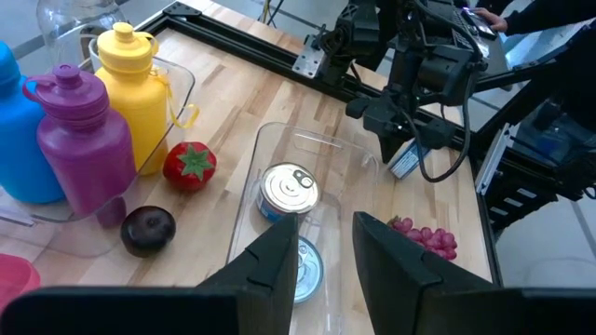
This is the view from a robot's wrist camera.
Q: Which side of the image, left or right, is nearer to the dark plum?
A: Left.
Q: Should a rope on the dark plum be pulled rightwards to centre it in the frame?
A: Yes.
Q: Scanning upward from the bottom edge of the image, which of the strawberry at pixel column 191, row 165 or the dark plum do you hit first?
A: The dark plum.
